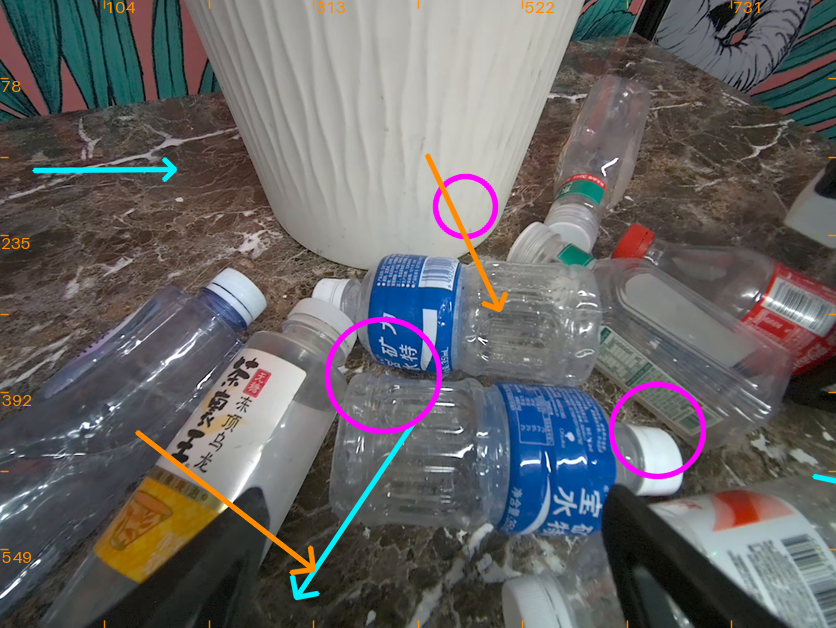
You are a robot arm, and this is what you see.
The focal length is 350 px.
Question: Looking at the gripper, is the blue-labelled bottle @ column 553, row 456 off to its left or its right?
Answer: right

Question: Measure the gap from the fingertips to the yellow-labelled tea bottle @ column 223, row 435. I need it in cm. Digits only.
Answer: 9.7

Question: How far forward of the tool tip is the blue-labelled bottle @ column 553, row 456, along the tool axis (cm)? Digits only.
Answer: 4.1

